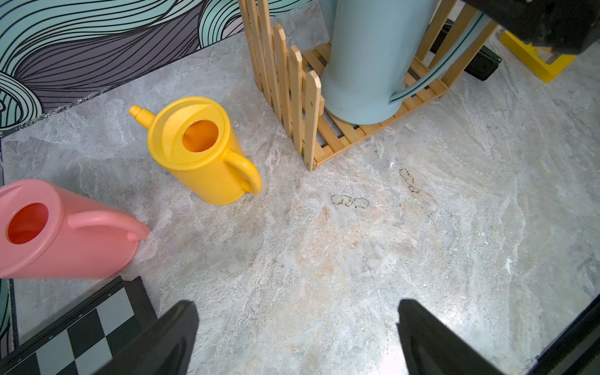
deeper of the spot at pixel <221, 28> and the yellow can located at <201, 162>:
the spot at pixel <221, 28>
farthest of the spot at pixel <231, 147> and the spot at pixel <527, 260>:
the spot at pixel <527, 260>
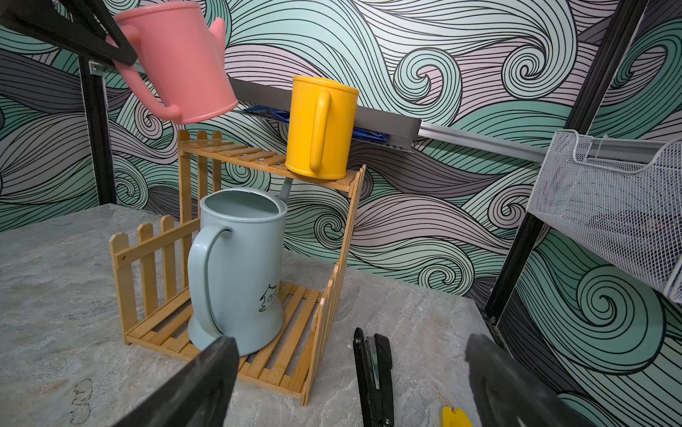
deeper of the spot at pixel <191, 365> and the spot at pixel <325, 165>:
the spot at pixel <325, 165>
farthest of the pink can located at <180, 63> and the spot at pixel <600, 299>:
the spot at pixel <600, 299>
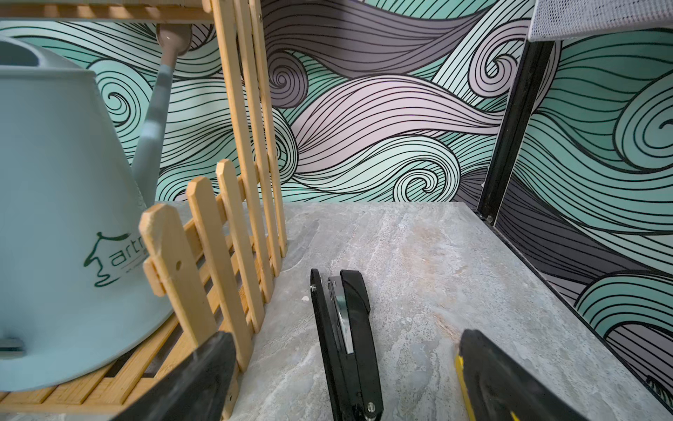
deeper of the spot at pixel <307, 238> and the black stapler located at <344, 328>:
the spot at pixel <307, 238>
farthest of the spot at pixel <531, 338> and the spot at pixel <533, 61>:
the spot at pixel <533, 61>
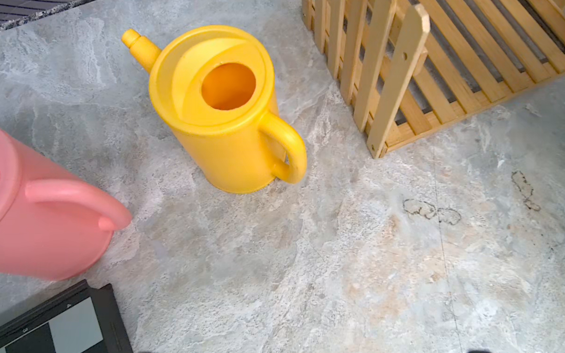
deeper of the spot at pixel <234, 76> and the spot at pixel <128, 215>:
the spot at pixel <128, 215>
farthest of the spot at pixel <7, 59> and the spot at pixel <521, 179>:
the spot at pixel <7, 59>
